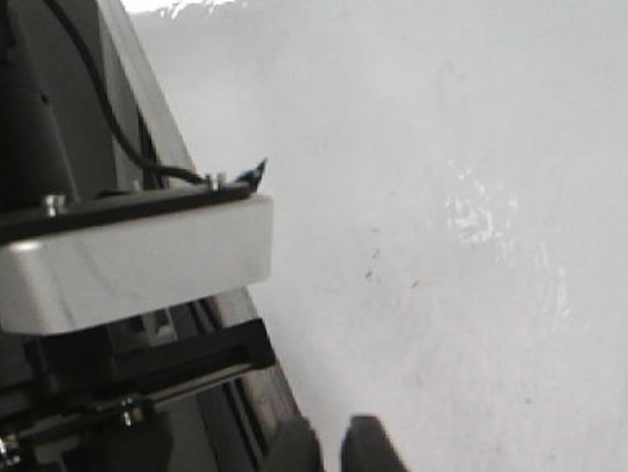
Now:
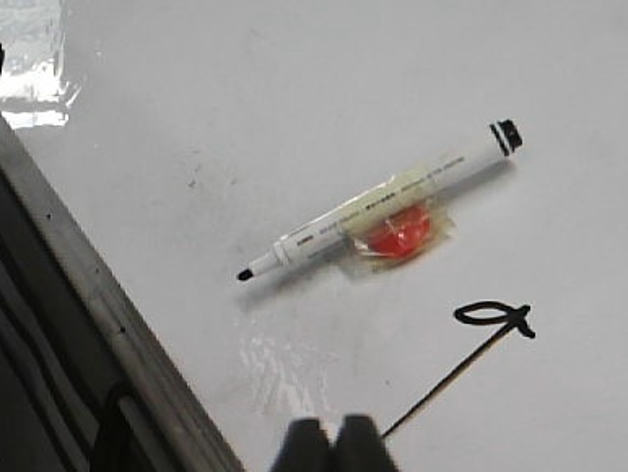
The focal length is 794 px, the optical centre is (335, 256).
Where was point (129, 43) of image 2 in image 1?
[306, 57]
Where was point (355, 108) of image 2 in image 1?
[571, 211]
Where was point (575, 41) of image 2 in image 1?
out of view
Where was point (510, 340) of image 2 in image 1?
out of view
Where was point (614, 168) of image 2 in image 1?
out of view
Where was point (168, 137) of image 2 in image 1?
[345, 202]
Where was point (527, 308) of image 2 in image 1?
out of view
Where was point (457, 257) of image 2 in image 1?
out of view
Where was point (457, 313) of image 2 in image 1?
out of view
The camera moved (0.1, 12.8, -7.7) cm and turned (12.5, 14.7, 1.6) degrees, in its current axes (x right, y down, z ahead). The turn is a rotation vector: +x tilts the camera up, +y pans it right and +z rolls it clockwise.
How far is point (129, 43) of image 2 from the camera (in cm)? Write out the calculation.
Match in image 1: (306, 57)
Lens distortion: small
Without the rotation = (306, 57) rotated by (-12.5, -14.7, -1.6) degrees = (95, 234)
Parallax in y = 234 - 43 = 191 px
Pixels from centre = 234 - 256 = -22 px
Depth = (focal length * move down - pixels from centre * move ahead) / parallax = (794 * 12.8 - (-22) * (-7.7)) / 191 = (10163.2 - 169.4) / 191 = 9993.8 / 191 = 52.3 cm
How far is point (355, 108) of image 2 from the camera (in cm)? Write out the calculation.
Match in image 1: (571, 211)
Lens distortion: small
Without the rotation = (571, 211) rotated by (-12.5, -14.7, -1.6) degrees = (362, 381)
Parallax in y = 381 - 108 = 273 px
Pixels from centre = 381 - 256 = 125 px
Depth = (focal length * move down - pixels from centre * move ahead) / parallax = (794 * 12.8 - 125 * (-7.7)) / 273 = (10163.2 - (-962.5)) / 273 = 11125.7 / 273 = 40.8 cm
